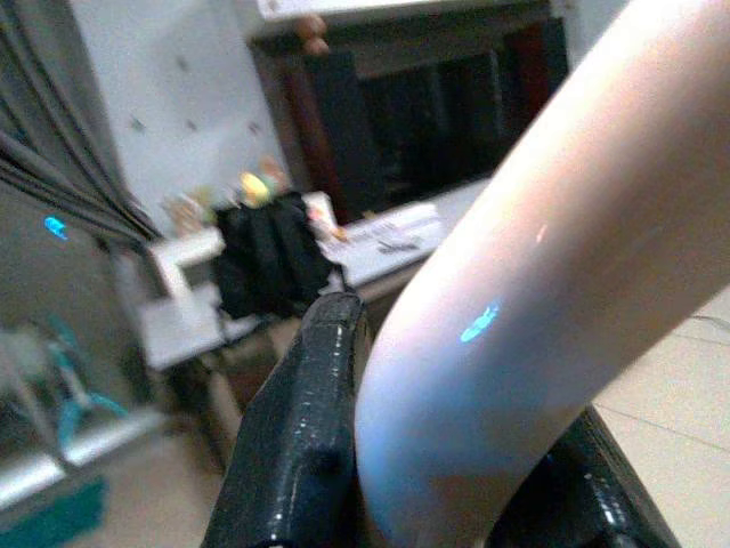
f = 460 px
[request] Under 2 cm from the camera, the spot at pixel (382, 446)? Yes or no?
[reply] No.
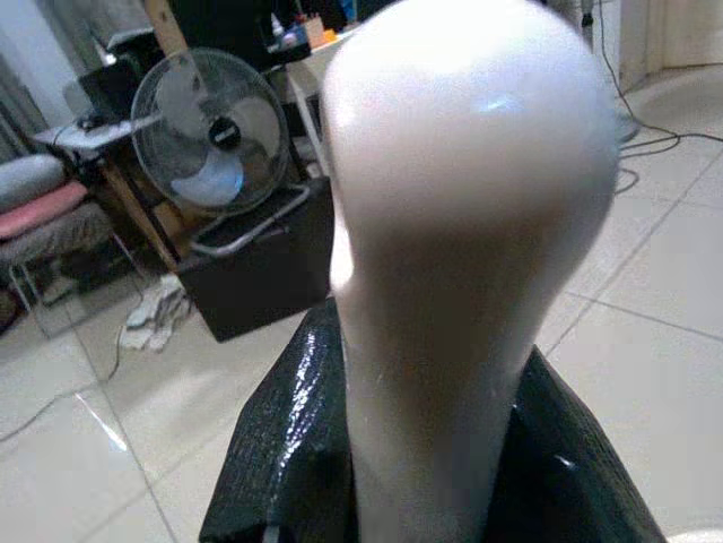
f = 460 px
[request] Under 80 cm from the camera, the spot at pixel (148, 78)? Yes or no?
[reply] No.
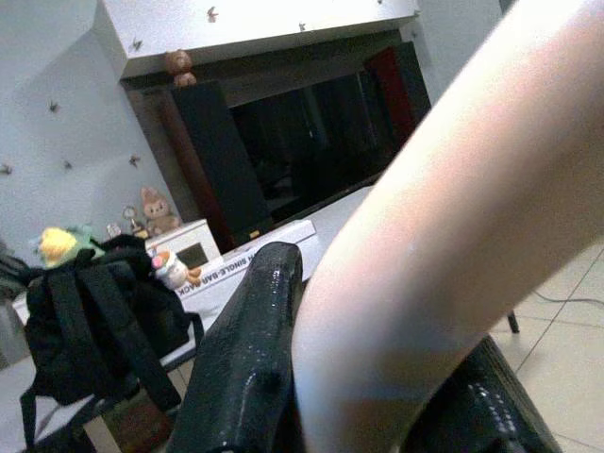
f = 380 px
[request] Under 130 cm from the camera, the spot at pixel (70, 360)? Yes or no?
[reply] Yes.
